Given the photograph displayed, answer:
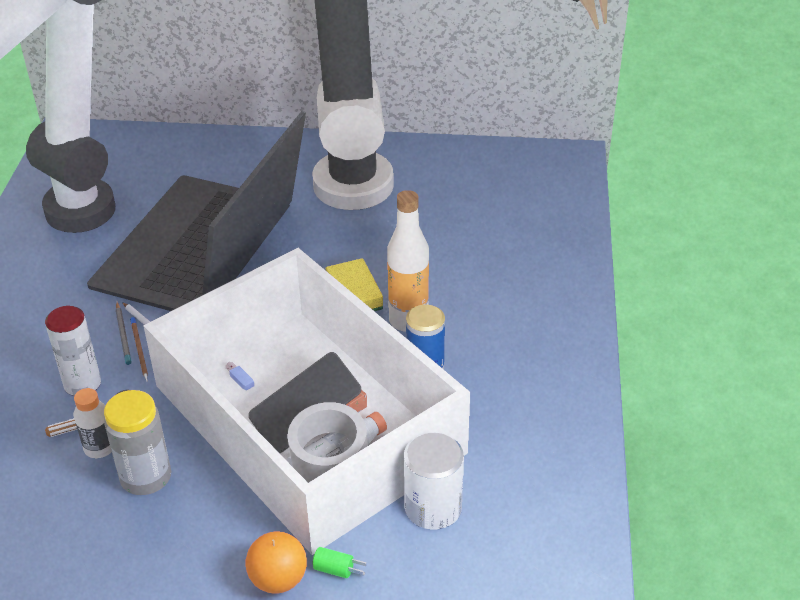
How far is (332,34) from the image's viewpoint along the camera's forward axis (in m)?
1.806

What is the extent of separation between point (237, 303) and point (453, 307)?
0.337 metres

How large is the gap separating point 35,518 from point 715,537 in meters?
1.429

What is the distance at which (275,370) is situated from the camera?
1.715 metres

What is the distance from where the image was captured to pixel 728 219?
10.399 ft

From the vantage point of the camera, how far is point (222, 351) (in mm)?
1732

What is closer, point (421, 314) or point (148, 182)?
point (421, 314)

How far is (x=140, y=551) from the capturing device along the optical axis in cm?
148.6

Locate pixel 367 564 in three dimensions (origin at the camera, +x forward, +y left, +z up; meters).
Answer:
(1.467, 0.040, -0.328)

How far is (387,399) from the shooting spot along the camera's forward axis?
5.478 feet

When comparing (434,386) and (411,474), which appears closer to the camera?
(411,474)

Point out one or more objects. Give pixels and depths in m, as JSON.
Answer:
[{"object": "can", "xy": [433, 480], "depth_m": 1.434}, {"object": "plug", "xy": [240, 376], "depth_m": 1.691}]

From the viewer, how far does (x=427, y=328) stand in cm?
158.9

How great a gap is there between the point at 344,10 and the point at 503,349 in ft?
1.843

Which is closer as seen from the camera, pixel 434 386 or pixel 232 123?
pixel 434 386

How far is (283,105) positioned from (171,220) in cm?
33.8

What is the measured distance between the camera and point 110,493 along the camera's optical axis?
1.555m

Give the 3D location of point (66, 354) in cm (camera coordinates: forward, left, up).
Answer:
(162.4, 45.8, -7.5)
